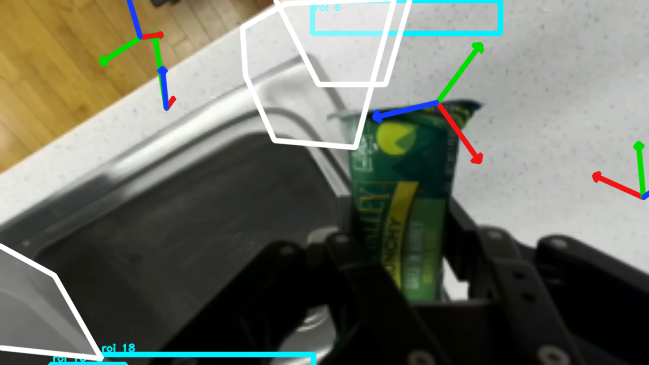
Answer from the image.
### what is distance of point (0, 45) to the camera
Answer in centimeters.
Measured from the camera, point (0, 45) is 113.9 cm away.

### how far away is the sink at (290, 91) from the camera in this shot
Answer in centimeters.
The sink at (290, 91) sits 31.5 cm from the camera.

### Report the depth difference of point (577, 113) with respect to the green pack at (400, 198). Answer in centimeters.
Subtracting the depth of the green pack at (400, 198) from that of point (577, 113) gives 18.2 cm.

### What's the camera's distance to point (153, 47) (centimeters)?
Point (153, 47) is at a depth of 114.1 cm.

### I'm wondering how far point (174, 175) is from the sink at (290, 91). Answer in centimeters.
Measured point to point, the sink at (290, 91) and point (174, 175) are 14.6 cm apart.

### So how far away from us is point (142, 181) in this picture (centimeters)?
The distance between the camera and point (142, 181) comes out to 35.7 cm.

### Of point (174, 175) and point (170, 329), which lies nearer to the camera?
Comparing point (174, 175) with point (170, 329), the nearer to the camera is point (174, 175).

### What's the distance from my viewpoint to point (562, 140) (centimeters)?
In camera coordinates, point (562, 140) has a depth of 33.4 cm.

